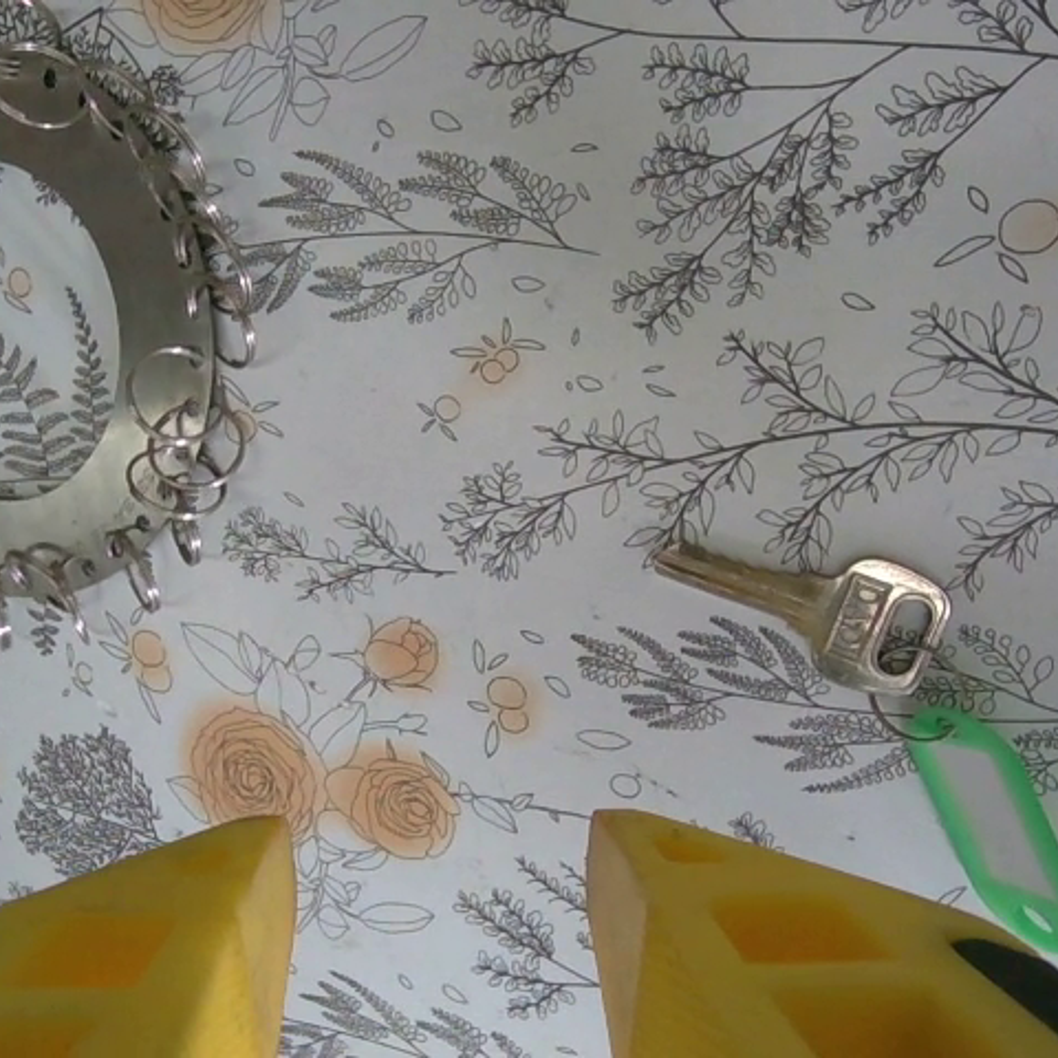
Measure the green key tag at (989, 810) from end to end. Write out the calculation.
Real size ≈ 5.0 cm
Opposite edges: (944, 711), (1055, 953)
Size in the image = √((1055 - 944)² + (953 - 711)²) = 266 px
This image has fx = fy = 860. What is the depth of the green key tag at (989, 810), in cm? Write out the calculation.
Depth = focal length × real size / size in the image = 860 × 5.0 / 266 = 16.2 cm
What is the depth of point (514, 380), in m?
0.18
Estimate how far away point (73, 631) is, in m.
0.23
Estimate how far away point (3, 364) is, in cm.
22.6
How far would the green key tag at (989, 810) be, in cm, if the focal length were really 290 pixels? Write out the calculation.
Depth = focal length × real size / size in the image = 290 × 5.0 / 266 = 5.5 cm
